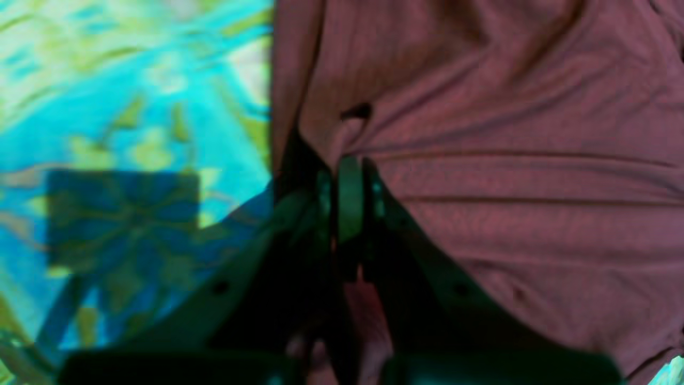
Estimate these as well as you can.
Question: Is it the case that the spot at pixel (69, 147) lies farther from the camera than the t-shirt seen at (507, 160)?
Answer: No

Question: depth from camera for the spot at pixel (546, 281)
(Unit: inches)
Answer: 6.1 in

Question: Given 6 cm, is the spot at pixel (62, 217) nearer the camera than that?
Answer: No

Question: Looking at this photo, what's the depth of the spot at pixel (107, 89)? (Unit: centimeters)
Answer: 10.0 cm

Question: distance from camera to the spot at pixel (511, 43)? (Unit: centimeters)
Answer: 14.3 cm

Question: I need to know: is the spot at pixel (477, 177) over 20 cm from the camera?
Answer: No

